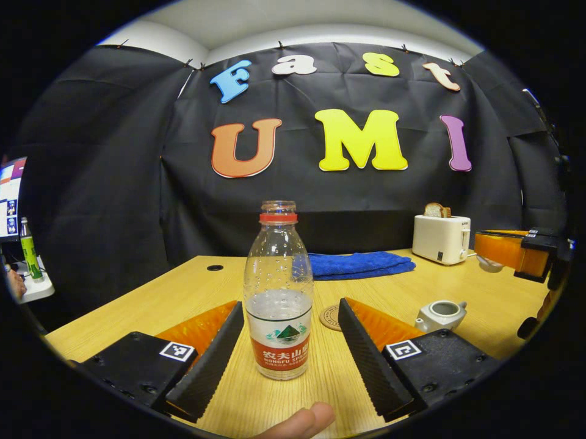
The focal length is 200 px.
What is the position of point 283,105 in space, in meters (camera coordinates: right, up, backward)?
(-0.040, 0.537, -0.678)

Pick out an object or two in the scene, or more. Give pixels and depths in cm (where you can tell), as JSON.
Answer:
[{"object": "green bottle", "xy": [30, 250]}, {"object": "white toaster", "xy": [442, 238], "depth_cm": 44.9}, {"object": "pale lid", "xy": [489, 264]}, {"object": "small white teapot", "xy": [441, 315], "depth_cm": 13.7}, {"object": "clear water bottle", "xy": [278, 292]}, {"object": "round coaster", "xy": [330, 317], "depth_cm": 26.3}]

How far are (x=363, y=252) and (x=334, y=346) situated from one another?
1.697 ft

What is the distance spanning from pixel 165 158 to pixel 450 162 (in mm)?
1222

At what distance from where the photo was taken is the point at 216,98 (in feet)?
2.34

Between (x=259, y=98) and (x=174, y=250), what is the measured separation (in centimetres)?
83.7

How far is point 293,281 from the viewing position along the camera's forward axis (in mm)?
126

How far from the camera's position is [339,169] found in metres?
0.64

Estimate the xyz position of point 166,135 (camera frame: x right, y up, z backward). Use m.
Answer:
(-0.596, 0.456, -0.696)

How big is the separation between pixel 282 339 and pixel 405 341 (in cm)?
9.0

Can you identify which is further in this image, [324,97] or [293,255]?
[324,97]

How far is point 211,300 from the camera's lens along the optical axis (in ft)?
1.08

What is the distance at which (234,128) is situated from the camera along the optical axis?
27.41 inches

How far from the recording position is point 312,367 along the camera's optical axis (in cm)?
15.2

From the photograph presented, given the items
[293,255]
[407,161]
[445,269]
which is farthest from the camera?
[407,161]

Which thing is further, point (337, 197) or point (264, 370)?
point (337, 197)

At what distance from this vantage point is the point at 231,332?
4.14 inches

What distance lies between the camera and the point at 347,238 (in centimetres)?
65.2
